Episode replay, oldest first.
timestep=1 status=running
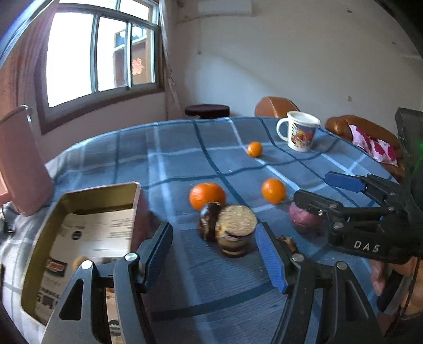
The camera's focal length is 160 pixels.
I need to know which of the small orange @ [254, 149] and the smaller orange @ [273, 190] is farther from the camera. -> small orange
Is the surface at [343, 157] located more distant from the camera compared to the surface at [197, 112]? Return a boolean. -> False
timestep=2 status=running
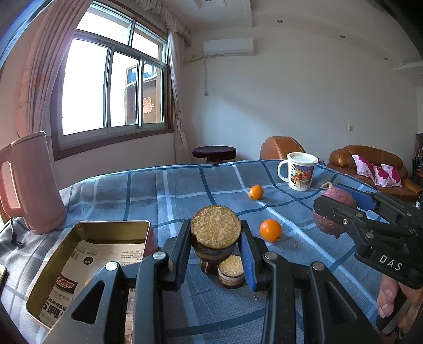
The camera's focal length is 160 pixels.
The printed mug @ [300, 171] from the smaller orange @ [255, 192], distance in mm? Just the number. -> 153
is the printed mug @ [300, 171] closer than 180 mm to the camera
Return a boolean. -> False
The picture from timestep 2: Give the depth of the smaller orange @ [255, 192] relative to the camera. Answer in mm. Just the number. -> 384
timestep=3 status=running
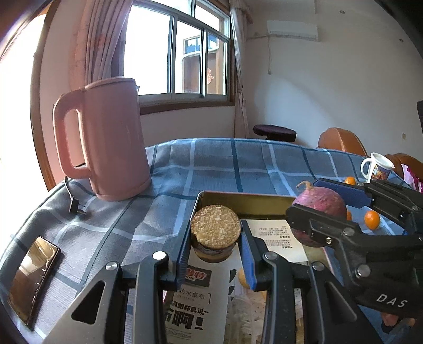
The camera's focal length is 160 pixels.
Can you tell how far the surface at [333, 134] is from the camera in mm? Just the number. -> 1238
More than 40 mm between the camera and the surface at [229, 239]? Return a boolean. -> True
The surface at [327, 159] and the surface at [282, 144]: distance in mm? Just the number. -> 155
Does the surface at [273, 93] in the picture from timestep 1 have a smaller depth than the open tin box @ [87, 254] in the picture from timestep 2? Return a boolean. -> False
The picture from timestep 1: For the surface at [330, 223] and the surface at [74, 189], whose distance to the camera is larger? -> surface at [74, 189]
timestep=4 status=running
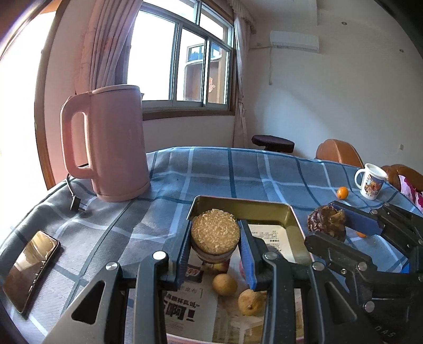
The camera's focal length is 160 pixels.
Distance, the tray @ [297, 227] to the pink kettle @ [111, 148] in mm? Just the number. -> 334
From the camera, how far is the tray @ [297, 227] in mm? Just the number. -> 189
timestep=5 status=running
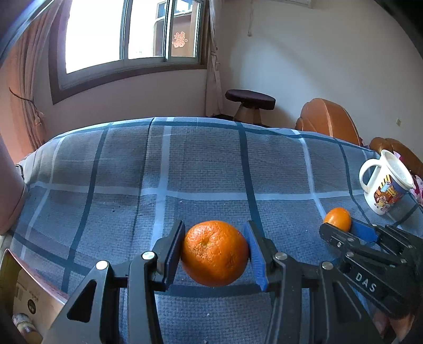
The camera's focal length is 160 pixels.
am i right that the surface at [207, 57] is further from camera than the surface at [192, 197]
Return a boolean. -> True
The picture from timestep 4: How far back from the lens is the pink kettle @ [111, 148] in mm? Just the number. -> 256
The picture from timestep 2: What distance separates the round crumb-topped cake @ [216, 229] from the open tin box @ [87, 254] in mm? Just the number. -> 243
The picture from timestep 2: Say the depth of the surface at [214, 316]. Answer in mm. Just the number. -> 128
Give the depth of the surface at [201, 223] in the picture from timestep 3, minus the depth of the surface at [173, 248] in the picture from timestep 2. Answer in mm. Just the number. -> 21
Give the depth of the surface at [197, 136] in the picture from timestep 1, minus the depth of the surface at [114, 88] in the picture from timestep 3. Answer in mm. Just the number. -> 194
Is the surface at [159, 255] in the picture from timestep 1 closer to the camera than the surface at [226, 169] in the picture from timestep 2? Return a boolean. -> True
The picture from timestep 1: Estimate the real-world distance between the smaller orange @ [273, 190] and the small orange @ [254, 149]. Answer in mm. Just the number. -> 155
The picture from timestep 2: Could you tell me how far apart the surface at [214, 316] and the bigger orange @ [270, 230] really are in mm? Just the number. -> 156
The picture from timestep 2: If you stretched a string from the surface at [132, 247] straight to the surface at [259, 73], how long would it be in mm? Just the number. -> 2702
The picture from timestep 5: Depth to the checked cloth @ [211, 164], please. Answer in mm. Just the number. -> 200
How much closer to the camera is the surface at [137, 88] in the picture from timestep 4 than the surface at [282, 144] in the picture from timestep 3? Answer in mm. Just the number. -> 164
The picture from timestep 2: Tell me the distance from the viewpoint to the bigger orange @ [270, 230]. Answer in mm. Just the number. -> 238
